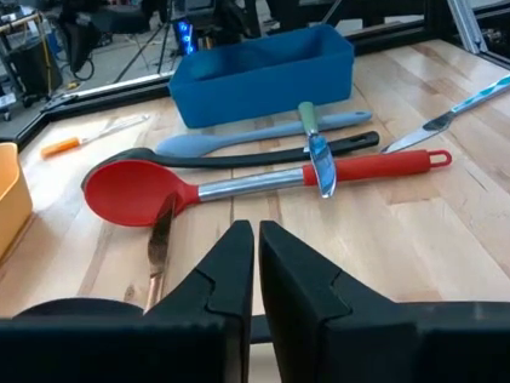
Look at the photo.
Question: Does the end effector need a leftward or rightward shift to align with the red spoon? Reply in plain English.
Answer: Confirmed: left.

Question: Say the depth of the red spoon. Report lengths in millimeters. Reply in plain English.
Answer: The red spoon sits about 382 mm away.

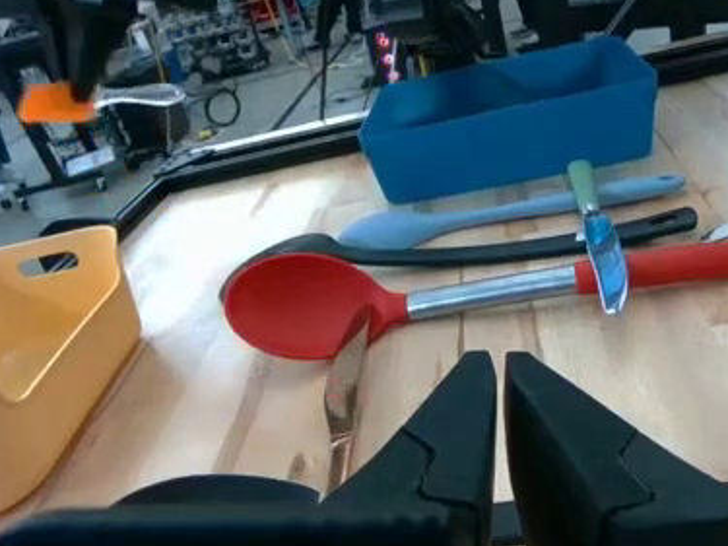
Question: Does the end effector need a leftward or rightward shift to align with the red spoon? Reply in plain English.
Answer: Confirmed: left.

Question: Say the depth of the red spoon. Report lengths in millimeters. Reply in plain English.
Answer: The red spoon sits about 382 mm away.

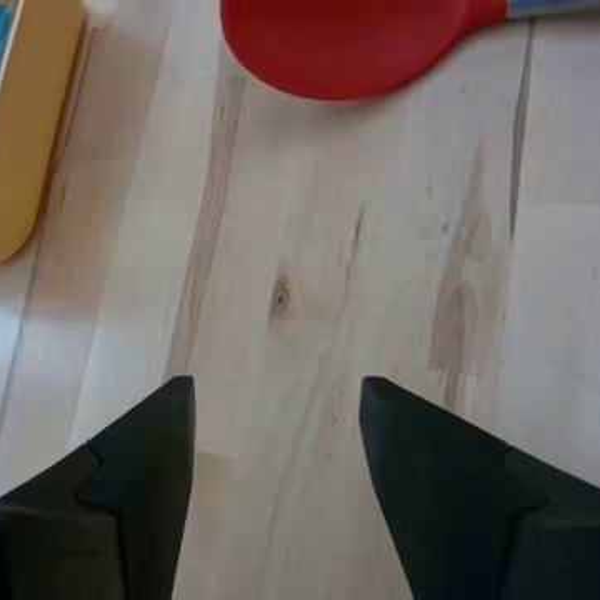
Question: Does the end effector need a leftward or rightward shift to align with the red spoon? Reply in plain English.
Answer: Confirmed: right.

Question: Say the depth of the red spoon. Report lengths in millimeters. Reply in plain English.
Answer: The red spoon sits about 218 mm away.

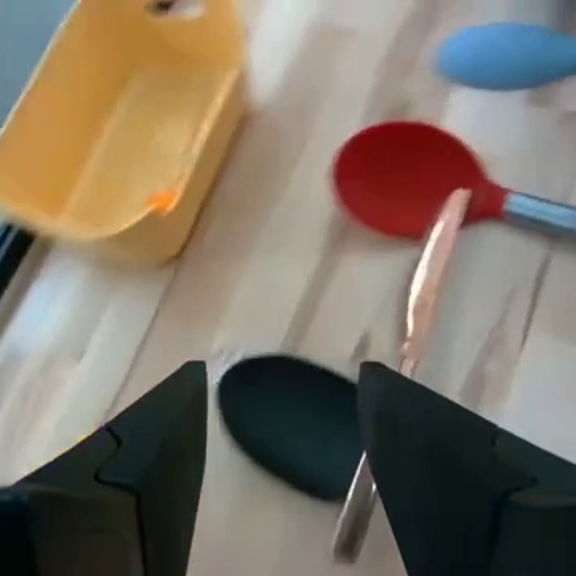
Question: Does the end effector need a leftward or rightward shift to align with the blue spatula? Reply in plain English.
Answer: Confirmed: right.

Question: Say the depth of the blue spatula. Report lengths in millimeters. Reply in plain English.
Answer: The blue spatula sits about 354 mm away.

